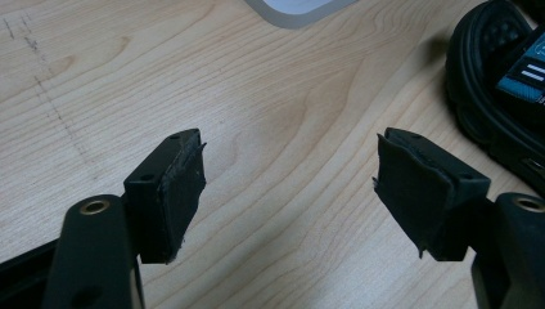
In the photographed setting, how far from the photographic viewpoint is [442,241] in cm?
7.5

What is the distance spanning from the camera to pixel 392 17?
0.225 m

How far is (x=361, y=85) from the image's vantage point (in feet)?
0.615

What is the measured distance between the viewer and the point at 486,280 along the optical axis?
0.212 feet

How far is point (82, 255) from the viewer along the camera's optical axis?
0.182ft

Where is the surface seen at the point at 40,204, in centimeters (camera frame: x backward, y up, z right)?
(-12.7, -2.3, -10.6)

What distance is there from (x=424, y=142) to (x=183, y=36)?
16.0 cm

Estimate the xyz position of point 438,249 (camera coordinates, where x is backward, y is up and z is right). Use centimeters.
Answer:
(-7.6, -2.6, 4.6)

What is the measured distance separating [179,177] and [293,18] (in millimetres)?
157

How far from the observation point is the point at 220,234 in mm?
133

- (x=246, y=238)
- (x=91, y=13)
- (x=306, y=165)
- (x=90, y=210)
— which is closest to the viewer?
(x=90, y=210)

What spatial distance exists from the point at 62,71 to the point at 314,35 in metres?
0.161

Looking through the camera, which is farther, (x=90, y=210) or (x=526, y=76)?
(x=526, y=76)

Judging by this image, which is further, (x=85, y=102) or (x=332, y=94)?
(x=332, y=94)

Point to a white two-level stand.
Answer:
[296,9]

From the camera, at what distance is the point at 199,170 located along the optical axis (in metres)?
0.102

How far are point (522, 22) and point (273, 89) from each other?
0.172 metres

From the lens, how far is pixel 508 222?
2.39 inches
